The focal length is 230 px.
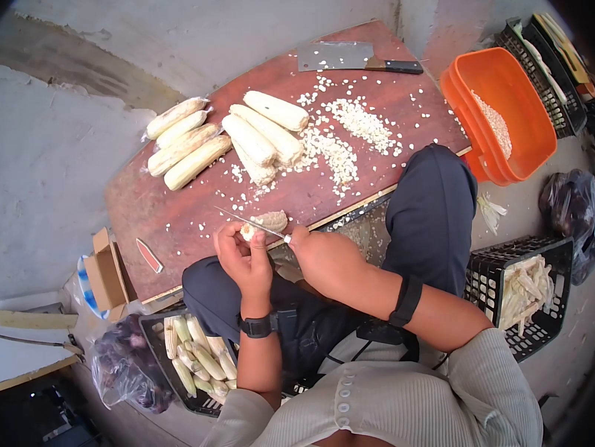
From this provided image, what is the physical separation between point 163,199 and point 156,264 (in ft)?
0.576

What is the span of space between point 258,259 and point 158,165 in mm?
349

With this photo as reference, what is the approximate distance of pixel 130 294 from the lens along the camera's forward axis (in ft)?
2.134

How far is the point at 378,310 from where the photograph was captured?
0.827ft

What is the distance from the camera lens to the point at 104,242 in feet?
2.230

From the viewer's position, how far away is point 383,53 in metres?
0.402

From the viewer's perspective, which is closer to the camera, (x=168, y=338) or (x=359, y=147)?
(x=359, y=147)

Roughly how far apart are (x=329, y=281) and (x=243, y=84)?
1.525 feet

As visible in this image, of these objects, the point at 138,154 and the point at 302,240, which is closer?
the point at 302,240

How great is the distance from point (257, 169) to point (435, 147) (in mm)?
327

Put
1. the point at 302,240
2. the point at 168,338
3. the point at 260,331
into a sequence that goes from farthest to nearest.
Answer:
the point at 168,338 → the point at 260,331 → the point at 302,240

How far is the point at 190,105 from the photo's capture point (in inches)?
17.14

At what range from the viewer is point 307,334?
40.5 centimetres

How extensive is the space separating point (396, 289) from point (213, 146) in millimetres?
422

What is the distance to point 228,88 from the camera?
461mm

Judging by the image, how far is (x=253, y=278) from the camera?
1.004ft

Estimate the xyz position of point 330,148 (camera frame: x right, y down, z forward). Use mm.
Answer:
(66, -147, 431)

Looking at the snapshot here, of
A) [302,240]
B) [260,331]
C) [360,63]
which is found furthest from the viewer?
[360,63]

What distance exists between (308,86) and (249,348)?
0.524m

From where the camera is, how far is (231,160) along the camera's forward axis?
466 millimetres

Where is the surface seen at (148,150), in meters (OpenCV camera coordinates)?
(-0.399, -0.200, 0.499)

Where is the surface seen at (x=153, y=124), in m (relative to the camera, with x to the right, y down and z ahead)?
(-0.351, -0.248, 0.442)
